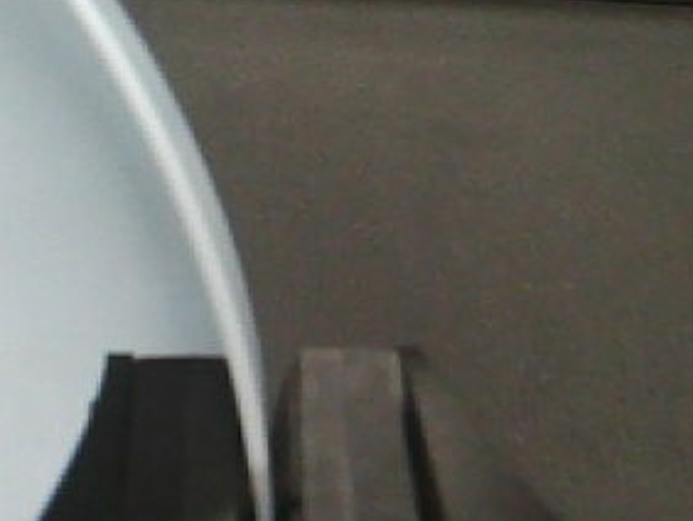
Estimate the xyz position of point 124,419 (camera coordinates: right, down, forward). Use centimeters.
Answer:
(-1.8, 1.2, 9.7)

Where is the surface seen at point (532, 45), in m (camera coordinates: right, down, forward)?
(0.145, -0.168, 0.953)

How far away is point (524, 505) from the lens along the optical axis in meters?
0.091

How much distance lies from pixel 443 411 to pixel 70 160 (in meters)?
0.052

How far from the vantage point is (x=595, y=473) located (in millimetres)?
540

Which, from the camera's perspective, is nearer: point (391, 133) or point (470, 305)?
point (470, 305)

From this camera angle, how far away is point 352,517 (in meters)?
0.091

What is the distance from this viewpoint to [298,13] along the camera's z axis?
0.998m

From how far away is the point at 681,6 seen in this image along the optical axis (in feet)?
3.410

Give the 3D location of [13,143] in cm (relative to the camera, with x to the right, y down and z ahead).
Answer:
(-3.7, -1.3, 13.2)

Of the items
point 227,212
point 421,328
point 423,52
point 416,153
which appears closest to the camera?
point 421,328

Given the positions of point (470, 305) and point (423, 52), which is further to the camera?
point (423, 52)

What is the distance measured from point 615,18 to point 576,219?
1.150 ft

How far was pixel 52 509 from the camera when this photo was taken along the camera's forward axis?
88 mm

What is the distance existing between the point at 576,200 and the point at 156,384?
0.660 metres

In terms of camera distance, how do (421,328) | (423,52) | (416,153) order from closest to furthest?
(421,328), (416,153), (423,52)

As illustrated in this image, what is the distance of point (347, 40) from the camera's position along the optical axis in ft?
3.113

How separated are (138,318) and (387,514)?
52mm

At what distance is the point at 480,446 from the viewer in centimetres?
9.9

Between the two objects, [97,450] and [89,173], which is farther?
[89,173]

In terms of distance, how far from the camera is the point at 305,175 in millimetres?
756

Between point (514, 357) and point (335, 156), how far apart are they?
22.4cm

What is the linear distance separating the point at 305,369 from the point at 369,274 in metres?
0.554
